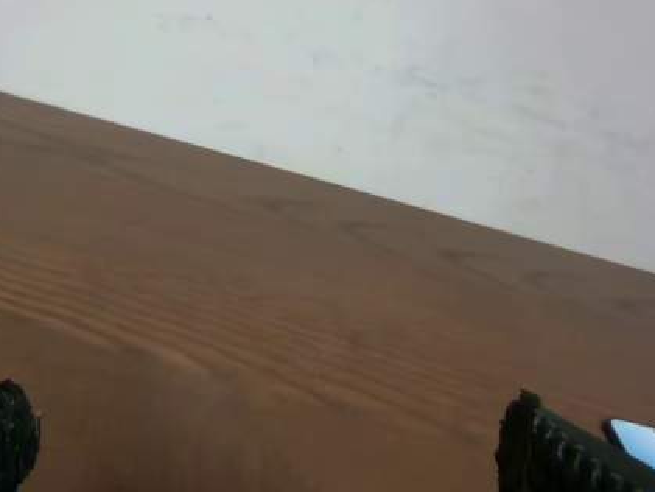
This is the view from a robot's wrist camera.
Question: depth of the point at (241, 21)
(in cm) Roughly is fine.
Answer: 54 cm

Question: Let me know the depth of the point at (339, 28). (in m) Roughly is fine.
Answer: 0.54 m

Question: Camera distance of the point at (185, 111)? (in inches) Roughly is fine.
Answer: 23 in

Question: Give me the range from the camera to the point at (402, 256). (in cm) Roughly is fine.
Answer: 53 cm

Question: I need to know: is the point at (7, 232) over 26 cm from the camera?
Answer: Yes

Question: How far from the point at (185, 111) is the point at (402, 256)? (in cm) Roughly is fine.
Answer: 30 cm

